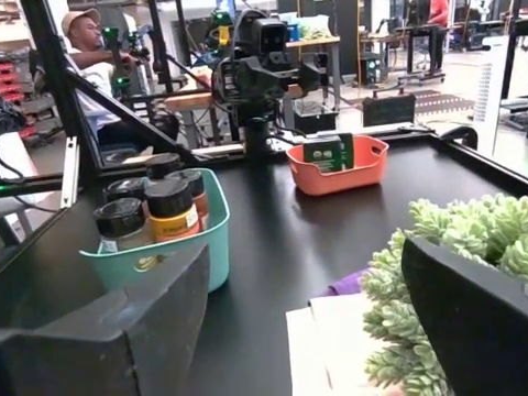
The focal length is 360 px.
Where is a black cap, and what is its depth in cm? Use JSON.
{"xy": [119, 216], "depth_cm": 33.7}
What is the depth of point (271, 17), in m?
0.57
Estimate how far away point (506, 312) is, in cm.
6.5
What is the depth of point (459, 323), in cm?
7.9
